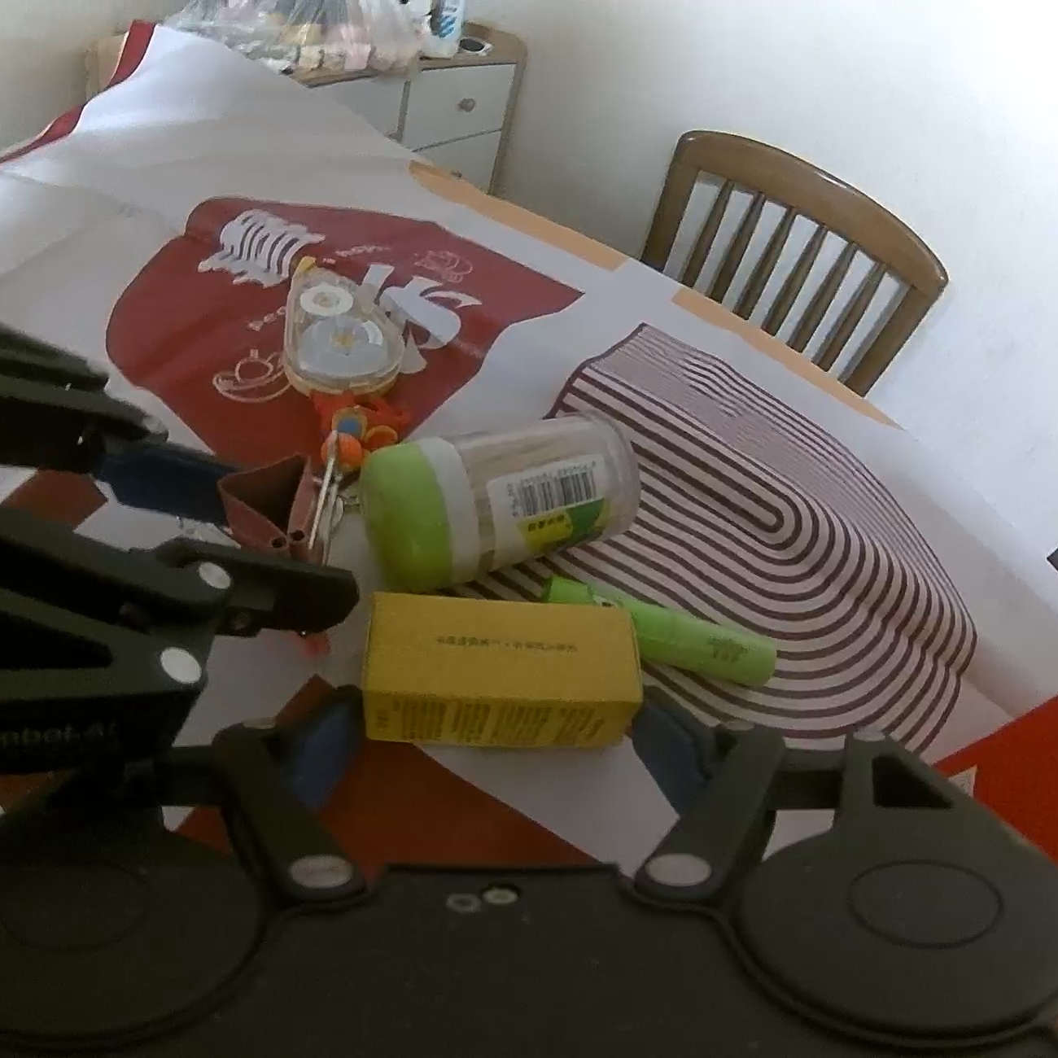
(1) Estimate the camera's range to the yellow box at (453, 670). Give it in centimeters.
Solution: 14.8cm.
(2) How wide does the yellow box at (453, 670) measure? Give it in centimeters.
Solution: 3.9cm.
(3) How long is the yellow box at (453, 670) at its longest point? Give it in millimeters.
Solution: 70mm.
